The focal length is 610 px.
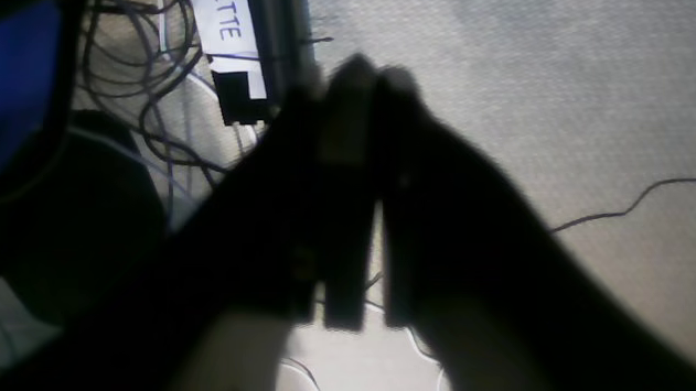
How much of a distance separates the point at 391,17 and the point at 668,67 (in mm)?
276

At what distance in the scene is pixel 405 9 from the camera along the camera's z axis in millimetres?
541

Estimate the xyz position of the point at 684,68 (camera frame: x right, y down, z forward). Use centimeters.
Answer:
(32.7, -12.4, 57.3)

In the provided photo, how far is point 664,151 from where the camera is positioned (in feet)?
2.089

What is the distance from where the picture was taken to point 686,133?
24.45 inches

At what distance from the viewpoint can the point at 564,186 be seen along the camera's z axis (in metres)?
0.670

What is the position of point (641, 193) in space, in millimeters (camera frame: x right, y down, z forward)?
(326, -3, 666)

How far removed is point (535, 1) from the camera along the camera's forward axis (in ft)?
1.756

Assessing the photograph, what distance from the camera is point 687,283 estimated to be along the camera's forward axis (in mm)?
736

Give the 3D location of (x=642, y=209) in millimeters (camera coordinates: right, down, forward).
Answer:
(326, 15, 667)

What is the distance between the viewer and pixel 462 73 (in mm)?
580

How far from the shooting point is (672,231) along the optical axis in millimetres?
683

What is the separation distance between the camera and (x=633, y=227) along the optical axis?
0.681 metres
